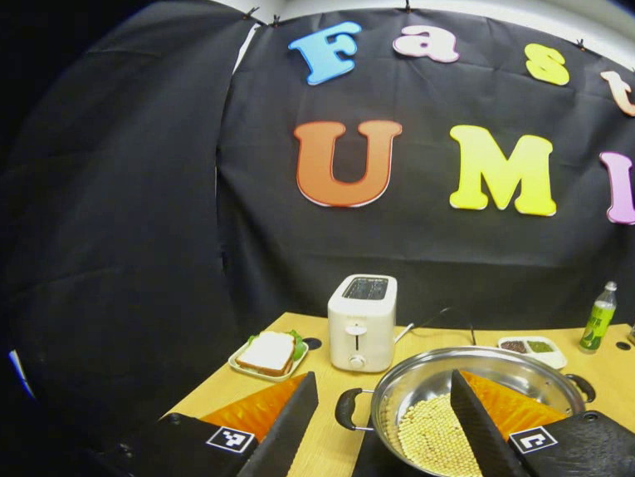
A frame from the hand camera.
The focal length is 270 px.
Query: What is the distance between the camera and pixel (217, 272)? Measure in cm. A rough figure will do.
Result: 88 centimetres
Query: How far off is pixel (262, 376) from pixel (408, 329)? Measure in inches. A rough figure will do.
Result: 17 inches
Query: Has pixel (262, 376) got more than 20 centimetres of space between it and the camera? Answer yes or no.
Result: Yes
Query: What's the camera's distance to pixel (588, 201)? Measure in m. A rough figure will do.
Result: 0.50 metres
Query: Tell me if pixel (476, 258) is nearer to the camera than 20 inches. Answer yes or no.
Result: No
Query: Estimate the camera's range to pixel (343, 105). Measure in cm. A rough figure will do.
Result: 74 centimetres
